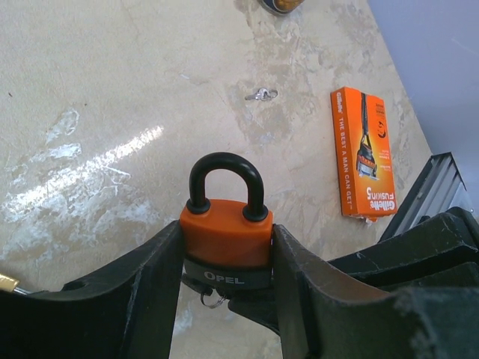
| the padlock located at <227, 233> - width | 1.6 inches |
